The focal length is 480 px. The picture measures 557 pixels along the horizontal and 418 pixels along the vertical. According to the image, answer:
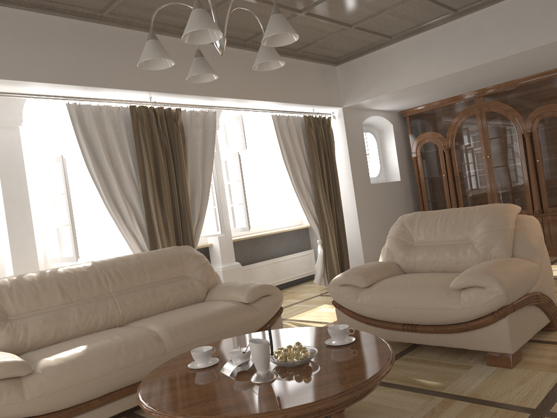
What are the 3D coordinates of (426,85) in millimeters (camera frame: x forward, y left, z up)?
(5775, -1768, 1482)

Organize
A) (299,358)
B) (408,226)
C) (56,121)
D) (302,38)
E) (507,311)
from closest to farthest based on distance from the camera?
(299,358)
(507,311)
(408,226)
(56,121)
(302,38)

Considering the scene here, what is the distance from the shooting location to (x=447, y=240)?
11.7ft

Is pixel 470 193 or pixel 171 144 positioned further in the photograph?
pixel 470 193

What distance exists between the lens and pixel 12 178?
4.00 meters

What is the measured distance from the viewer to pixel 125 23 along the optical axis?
4202 mm

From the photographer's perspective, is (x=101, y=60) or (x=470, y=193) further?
(x=470, y=193)

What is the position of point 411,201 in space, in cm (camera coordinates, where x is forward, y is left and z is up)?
(745, -206, 12)

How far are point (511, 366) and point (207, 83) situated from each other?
12.0 feet

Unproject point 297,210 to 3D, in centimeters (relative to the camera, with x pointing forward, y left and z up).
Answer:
(704, -27, -2)

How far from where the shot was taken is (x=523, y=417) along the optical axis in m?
2.17

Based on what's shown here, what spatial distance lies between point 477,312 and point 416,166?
478cm

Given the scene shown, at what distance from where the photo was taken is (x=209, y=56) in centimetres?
492

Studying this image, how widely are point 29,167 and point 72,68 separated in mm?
1121

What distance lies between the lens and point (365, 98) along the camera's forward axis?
6164 millimetres

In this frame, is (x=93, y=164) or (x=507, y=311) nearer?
(x=507, y=311)

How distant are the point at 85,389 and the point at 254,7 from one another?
339 centimetres

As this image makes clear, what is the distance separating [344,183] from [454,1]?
101 inches

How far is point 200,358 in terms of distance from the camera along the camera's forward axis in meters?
2.27

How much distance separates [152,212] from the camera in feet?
14.4

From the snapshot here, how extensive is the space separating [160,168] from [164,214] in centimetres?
43

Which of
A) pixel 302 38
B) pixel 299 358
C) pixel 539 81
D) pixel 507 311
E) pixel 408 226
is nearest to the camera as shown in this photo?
pixel 299 358

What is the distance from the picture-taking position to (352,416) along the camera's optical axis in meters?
2.42
